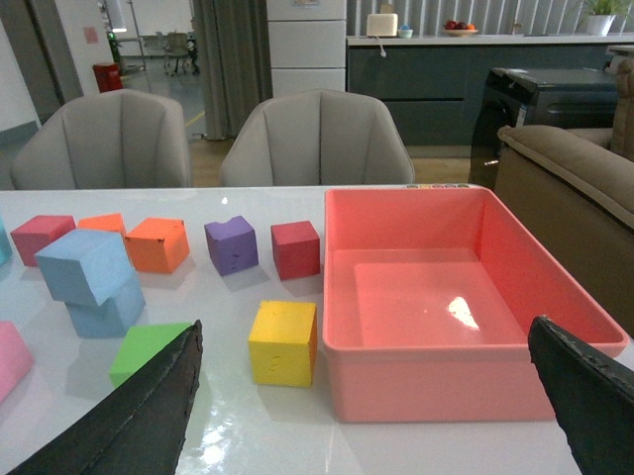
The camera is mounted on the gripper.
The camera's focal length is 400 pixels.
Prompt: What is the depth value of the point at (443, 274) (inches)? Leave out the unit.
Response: 22.6

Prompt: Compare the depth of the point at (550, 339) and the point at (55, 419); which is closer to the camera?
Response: point at (550, 339)

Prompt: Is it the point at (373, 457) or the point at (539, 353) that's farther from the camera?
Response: point at (373, 457)

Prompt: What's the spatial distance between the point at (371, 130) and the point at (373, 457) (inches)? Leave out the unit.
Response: 32.8

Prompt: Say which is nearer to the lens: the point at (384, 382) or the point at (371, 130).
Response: point at (384, 382)

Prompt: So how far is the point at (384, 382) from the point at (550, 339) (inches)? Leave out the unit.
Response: 10.5

